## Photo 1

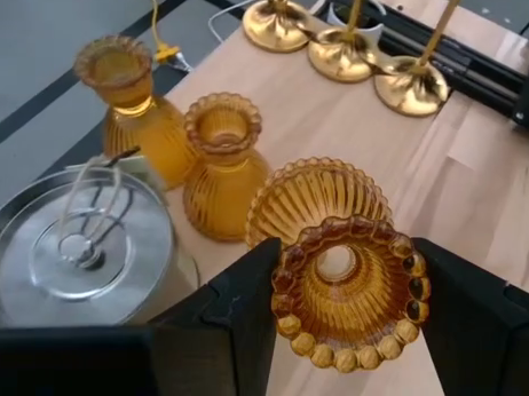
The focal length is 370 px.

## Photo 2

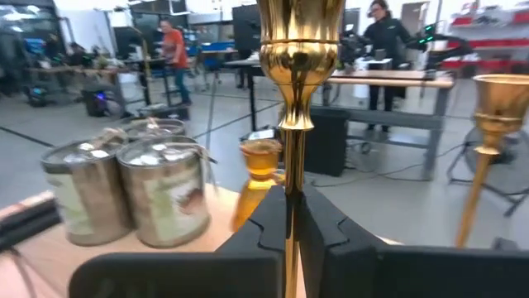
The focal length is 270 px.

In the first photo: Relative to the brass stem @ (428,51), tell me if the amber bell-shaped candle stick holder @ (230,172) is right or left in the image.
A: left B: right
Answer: A: left
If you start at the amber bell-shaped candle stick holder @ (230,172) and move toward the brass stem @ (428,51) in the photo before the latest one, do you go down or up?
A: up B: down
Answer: A: up
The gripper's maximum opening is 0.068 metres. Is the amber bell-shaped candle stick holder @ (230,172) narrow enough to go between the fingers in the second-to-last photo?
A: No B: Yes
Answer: B: Yes
